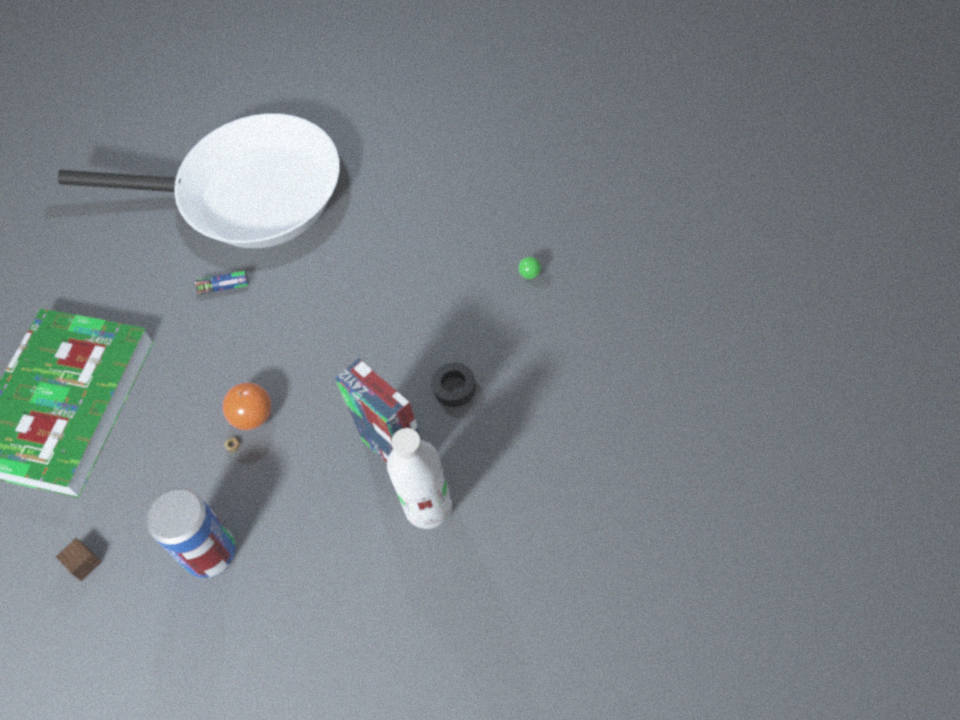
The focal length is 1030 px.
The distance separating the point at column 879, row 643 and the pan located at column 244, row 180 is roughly 1.06 m.
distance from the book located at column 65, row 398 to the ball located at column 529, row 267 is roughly 0.63 m
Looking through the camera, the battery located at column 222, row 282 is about 1.43 m away.
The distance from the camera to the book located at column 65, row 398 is 1.34 m.
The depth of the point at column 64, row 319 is 1.40 m.
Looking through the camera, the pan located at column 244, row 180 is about 1.54 m away.
